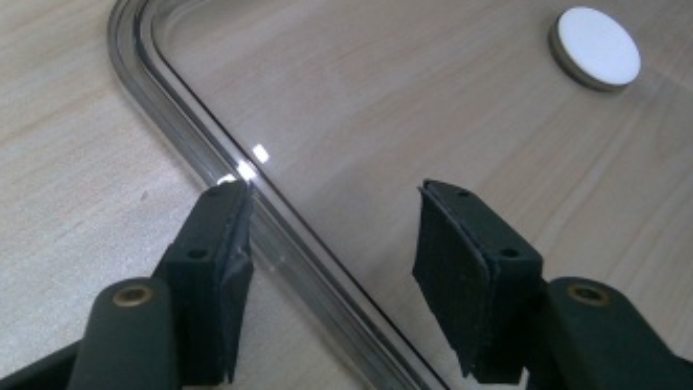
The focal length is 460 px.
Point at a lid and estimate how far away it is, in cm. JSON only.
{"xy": [336, 63], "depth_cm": 14.5}
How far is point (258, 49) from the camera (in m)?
0.139
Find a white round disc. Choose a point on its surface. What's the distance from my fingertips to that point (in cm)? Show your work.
Where the fingertips would meet: at (329, 219), depth ≈ 11.4 cm
White round disc: at (597, 42), depth ≈ 17.3 cm
Forward = object depth − fingertip depth = 17.3 − 11.4 = 5.9 cm
Right of the fingertips ≈ 10.8 cm
Down from the fingertips ≈ -6.3 cm
Straight-line distance = √(forward² + right² + down²) = √(5.9² + 10.8² + (-6.3)²) = 13.8 cm
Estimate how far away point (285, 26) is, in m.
0.145
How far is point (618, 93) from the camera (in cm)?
17.4
